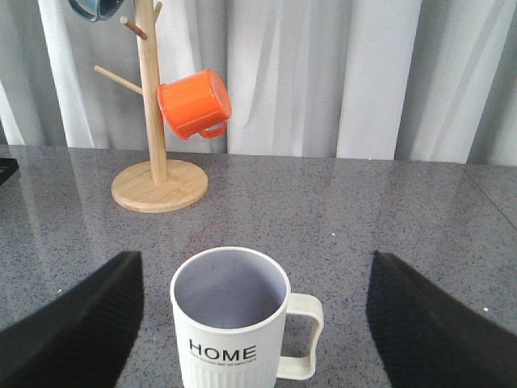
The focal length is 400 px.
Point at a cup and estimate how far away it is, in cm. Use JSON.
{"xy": [232, 299], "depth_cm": 33.1}
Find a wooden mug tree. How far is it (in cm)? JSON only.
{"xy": [158, 185], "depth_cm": 55.1}
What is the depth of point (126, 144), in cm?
69.2
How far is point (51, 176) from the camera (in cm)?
58.3
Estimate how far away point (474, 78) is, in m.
0.585
